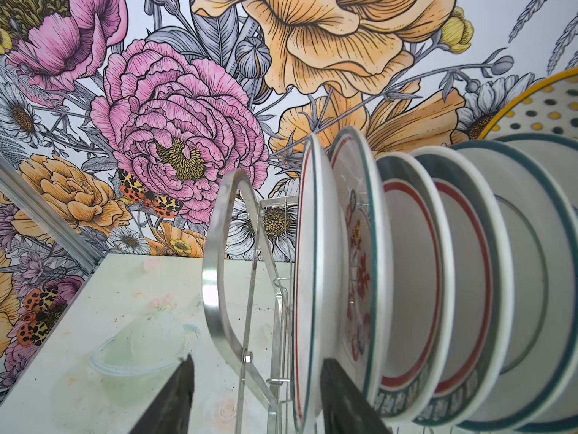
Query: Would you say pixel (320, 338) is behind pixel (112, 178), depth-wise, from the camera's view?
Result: No.
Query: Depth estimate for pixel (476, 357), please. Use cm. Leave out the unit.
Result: 13.8
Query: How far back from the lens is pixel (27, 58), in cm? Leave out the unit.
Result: 39.0
